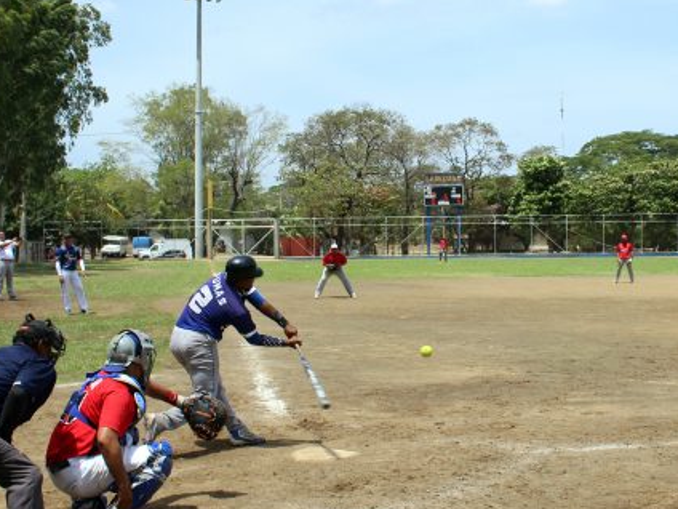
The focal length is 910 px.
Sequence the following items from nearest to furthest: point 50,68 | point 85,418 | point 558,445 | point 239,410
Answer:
point 85,418 < point 558,445 < point 239,410 < point 50,68

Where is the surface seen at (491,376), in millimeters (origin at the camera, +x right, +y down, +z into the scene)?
(2041, 1631, 12114)

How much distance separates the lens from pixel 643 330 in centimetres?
1736

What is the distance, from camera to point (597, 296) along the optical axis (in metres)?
26.2

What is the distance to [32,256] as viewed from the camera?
226 feet

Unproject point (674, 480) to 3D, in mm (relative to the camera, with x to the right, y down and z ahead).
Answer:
(2574, 1740, 6899)

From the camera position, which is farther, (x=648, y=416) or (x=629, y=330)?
(x=629, y=330)

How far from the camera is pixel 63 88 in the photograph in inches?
1970

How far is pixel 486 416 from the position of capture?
374 inches

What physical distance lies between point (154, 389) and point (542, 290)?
23662 millimetres

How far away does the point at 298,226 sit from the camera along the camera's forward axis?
6965cm

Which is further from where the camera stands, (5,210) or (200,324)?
(5,210)

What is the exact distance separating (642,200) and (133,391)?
65561 mm

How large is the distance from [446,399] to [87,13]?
4820cm

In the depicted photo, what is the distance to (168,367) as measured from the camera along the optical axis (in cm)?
1355

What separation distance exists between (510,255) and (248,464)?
6087cm

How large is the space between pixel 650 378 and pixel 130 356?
7.78 meters

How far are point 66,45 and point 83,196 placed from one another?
3117 centimetres

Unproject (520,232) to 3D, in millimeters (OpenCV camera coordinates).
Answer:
(14060, -1662, 69696)

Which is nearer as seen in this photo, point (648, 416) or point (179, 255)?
point (648, 416)

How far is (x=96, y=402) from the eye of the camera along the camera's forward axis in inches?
238

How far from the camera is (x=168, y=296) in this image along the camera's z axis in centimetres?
2857

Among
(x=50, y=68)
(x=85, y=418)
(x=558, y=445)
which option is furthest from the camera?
(x=50, y=68)
